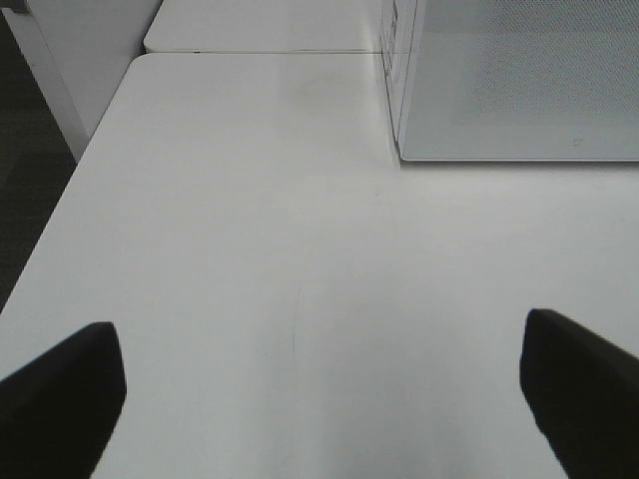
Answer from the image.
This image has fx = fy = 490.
[INFO] point (155, 404) distance from lens: 36.9 cm
[INFO] deeper object, point (263, 258) vs point (73, 181): Point (73, 181)
[INFO] estimated 3D distance, point (155, 404) to point (263, 258): 15.2 cm
[INFO] point (562, 90) range from camera: 46.4 cm
[INFO] point (207, 151) distance to camera: 56.5 cm
[INFO] point (370, 61) distance from lens: 69.2 cm
